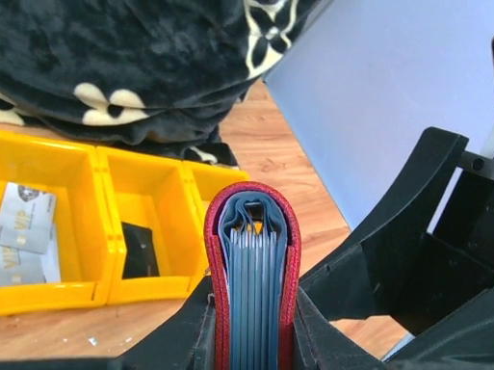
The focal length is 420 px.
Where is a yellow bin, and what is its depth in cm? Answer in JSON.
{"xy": [38, 300], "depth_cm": 40.4}
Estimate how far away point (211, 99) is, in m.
0.56
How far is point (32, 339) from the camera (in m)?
0.41
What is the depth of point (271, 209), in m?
0.11
